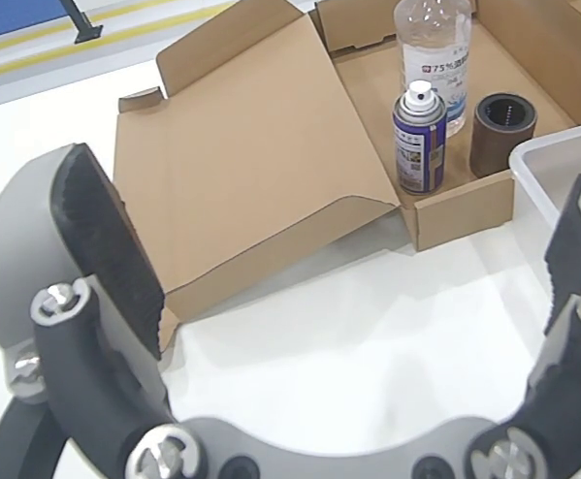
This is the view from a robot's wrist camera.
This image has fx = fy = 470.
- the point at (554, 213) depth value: 11.2 inches
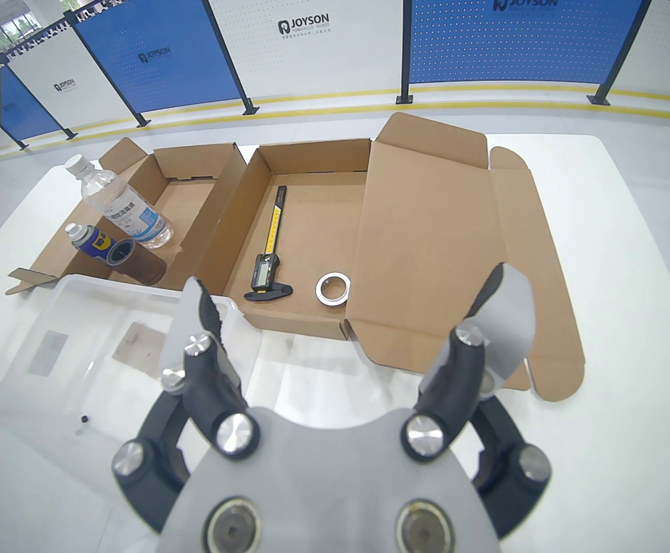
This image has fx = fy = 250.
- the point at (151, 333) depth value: 14.6 inches
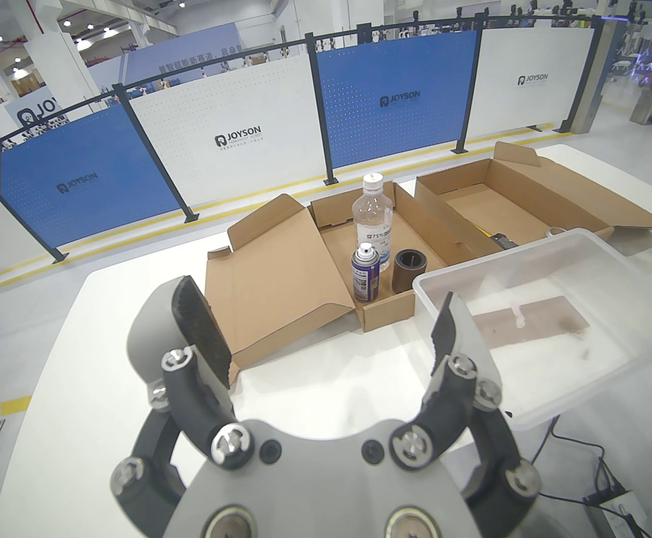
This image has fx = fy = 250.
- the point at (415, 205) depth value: 20.5 inches
